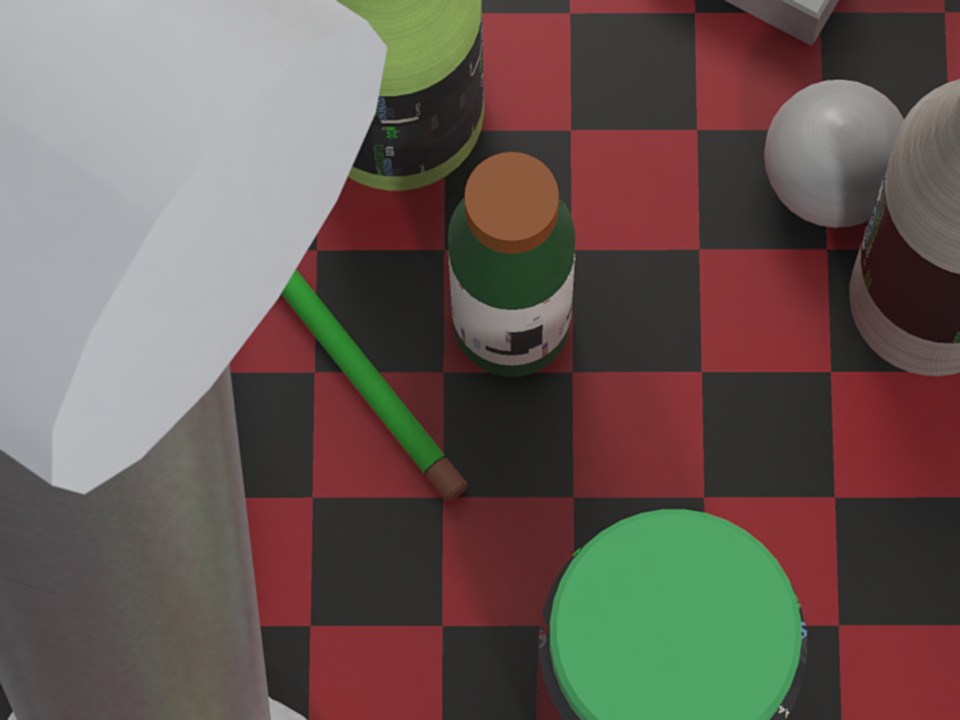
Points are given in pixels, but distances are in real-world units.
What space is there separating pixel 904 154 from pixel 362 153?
0.701 ft

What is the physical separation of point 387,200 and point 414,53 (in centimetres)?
11.8

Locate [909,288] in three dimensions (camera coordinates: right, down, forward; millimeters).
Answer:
(143, -24, 1067)

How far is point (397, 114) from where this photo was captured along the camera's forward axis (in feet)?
3.580

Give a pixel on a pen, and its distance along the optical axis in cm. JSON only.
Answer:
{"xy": [373, 388], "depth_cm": 113.3}

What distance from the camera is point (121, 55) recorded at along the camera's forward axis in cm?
44.7

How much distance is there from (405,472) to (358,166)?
0.112 metres

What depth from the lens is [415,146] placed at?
1124 millimetres

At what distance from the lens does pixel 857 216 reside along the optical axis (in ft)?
3.701

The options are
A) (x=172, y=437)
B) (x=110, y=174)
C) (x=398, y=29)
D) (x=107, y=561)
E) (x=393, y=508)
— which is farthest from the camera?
(x=393, y=508)

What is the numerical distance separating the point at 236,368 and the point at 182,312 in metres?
0.669

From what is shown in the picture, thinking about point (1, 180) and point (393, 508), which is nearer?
point (1, 180)

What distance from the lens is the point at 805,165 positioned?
1.118m

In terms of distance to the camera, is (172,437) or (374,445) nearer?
(172,437)

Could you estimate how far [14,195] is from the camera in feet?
1.461

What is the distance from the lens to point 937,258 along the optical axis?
3.372ft

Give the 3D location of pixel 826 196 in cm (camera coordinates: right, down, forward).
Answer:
(12.1, -5.7, 112.0)

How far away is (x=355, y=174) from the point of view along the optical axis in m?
1.159
